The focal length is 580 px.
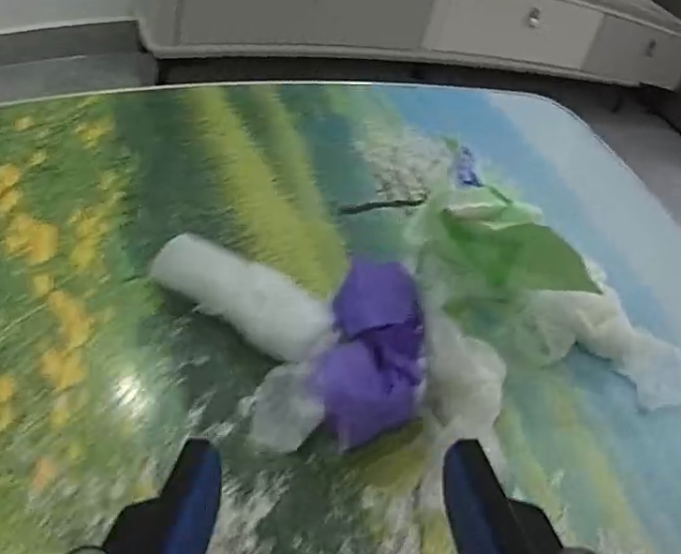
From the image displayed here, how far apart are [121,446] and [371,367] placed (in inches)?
3.40

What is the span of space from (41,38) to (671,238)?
1.369 metres

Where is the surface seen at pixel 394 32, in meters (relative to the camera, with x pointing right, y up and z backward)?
(0.128, 0.576, -1.266)

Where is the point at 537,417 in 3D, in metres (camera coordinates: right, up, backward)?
(0.080, -0.056, -0.218)

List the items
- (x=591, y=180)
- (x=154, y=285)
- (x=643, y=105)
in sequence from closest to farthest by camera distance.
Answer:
(x=154, y=285) → (x=591, y=180) → (x=643, y=105)

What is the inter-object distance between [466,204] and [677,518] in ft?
0.518

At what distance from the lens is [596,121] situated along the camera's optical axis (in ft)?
5.514

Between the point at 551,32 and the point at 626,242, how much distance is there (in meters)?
1.353

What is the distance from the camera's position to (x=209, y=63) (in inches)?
48.50

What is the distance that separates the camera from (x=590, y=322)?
0.233 m

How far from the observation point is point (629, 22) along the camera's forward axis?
4.889 ft

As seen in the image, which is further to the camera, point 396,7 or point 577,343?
point 396,7

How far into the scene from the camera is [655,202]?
37.5 centimetres

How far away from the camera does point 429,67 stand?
5.157ft

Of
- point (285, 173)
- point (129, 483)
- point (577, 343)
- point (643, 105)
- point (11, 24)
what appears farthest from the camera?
point (643, 105)

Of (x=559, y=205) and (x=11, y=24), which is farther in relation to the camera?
(x=11, y=24)

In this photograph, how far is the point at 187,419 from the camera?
0.186 m

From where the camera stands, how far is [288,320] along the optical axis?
19.6 cm

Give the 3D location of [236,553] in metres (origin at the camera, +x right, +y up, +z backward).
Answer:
(-0.031, -0.083, -0.158)

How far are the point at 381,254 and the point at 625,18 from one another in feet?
5.483

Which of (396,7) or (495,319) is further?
(396,7)

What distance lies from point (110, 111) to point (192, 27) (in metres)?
0.884

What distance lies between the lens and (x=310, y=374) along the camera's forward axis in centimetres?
17.7
